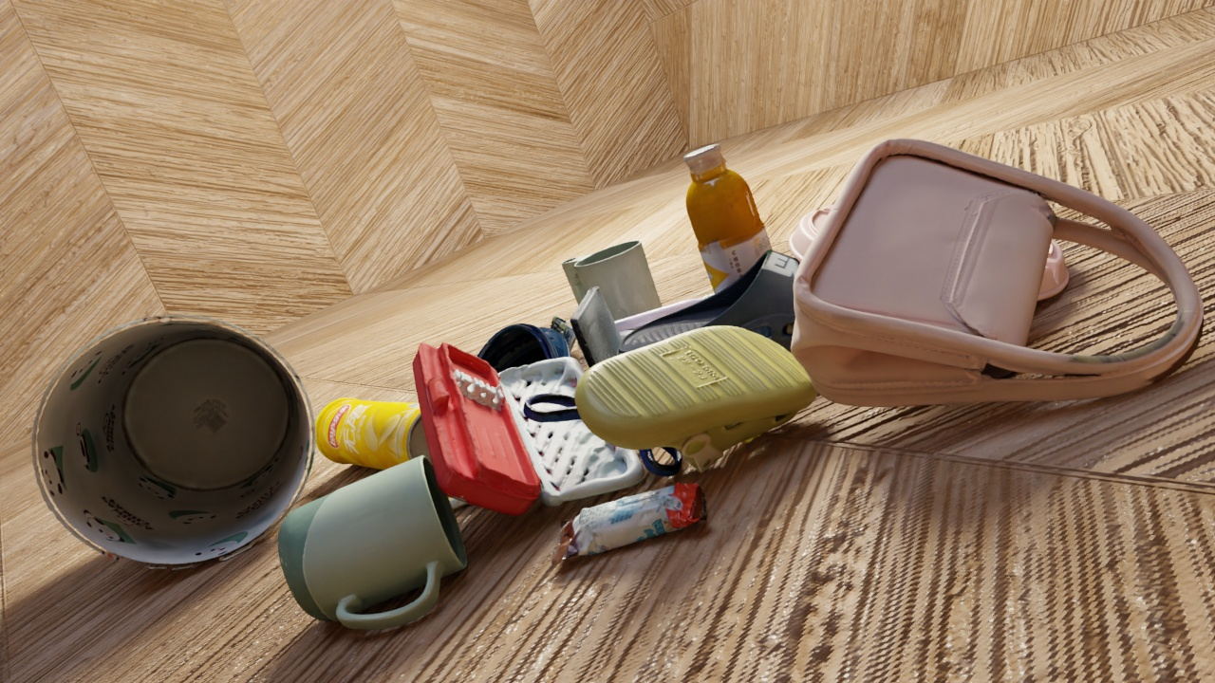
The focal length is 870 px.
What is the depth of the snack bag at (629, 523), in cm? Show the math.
Edge pixels: (559, 542), (705, 499)
True size ≈ 9.7 cm
Size in pixels = √((705 − 559)² + (542 − 499)²) = 152 px
Distance from the camera = focal length × true size ÷ size in pixels = 870 × 9.7 ÷ 152 = 55.5 cm
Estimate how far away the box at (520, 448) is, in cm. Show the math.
Edge pixels: (429, 451), (637, 453)
True size ≈ 16.5 cm
Size in pixels = √((637 − 429)² + (453 − 451)²) = 208 px
Distance from the camera = focal length × true size ÷ size in pixels = 870 × 16.5 ÷ 208 = 69.0 cm
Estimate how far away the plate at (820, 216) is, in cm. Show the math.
Edge pixels: (794, 230), (1070, 274)
True size ≈ 24.0 cm
Size in pixels = √((1070 − 794)² + (274 − 230)²) = 279 px
Distance from the camera = focal length × true size ÷ size in pixels = 870 × 24.0 ÷ 279 = 74.8 cm
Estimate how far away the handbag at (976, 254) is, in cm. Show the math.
Edge pixels: (794, 293), (1200, 293)
True size ≈ 26.5 cm
Size in pixels = 1200 − 794 = 406 px
Distance from the camera = focal length × true size ÷ size in pixels = 870 × 26.5 ÷ 406 = 56.8 cm
